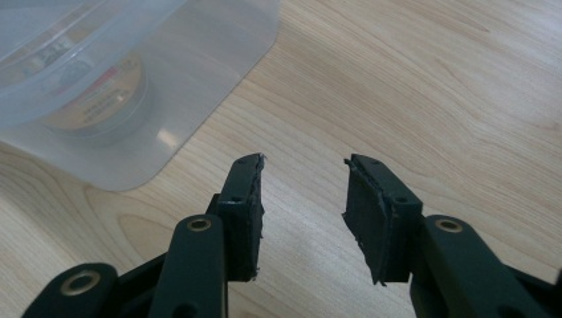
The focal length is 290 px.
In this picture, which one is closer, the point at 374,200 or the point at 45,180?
the point at 374,200

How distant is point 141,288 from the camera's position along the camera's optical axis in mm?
63

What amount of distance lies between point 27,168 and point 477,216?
27.6 centimetres

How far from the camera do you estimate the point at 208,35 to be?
219 millimetres

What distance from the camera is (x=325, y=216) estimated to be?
0.566 feet

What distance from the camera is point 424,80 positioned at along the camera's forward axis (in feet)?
0.710

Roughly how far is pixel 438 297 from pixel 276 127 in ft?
0.472

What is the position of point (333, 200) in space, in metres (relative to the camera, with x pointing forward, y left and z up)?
(0.177, -0.032, -0.026)

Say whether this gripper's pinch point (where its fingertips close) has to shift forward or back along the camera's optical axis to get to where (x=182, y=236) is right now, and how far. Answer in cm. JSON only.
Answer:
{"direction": "back", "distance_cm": 4.7}

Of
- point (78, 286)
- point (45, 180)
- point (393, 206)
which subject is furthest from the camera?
point (45, 180)

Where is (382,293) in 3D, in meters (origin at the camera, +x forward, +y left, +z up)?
(0.158, -0.056, -0.075)

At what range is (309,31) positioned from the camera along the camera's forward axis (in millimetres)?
227

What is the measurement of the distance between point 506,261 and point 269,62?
0.198 metres

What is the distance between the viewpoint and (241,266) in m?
0.077

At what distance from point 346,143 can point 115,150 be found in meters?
0.147

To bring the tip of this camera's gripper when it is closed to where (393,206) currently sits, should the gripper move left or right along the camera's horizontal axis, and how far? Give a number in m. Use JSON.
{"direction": "right", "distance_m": 0.020}

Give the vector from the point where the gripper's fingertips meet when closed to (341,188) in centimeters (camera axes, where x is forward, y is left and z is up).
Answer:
(6.8, -2.9, -1.2)

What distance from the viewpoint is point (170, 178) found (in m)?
0.175

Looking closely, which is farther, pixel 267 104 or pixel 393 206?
pixel 267 104

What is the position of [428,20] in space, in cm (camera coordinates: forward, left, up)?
(24.1, -12.5, 11.6)

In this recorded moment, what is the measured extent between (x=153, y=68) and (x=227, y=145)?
0.267ft

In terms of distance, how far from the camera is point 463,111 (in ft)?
0.681

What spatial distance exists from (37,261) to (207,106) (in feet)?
0.420

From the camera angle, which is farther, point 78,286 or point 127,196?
point 127,196

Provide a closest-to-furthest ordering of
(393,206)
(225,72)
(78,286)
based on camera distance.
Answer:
(78,286) < (393,206) < (225,72)

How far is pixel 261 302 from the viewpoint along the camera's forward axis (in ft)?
0.500

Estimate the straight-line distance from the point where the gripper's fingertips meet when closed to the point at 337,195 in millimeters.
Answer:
73
